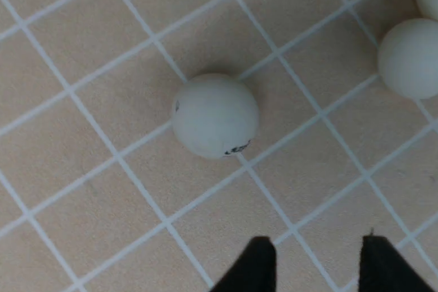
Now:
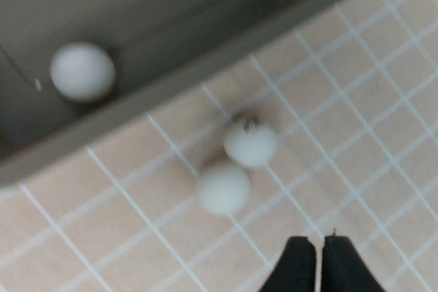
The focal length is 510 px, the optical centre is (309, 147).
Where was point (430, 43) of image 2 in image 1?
out of view
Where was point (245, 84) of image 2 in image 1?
out of view
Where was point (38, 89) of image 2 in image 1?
out of view
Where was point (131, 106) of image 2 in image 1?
out of view
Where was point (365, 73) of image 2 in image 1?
out of view
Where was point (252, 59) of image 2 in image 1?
out of view
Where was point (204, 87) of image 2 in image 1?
out of view
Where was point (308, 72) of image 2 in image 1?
out of view
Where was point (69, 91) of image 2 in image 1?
out of view
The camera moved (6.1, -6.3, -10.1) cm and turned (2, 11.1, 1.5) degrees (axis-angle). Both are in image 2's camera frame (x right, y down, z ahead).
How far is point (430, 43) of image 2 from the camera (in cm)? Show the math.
Same point in image 1: out of view, so can't triangulate
Estimated depth ≈ 47.3 cm
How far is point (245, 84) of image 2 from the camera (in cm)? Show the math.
Same point in image 1: out of view, so can't triangulate
Estimated depth ≈ 40.4 cm
